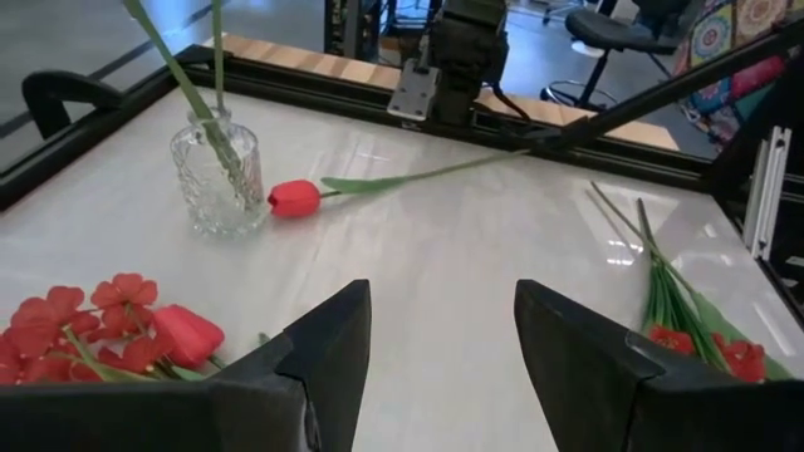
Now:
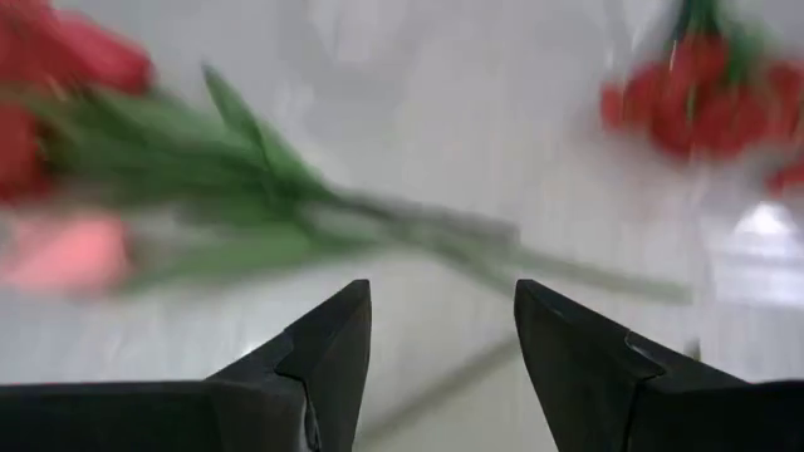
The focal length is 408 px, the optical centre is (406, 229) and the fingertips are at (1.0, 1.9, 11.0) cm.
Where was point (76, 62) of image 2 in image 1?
[168, 339]
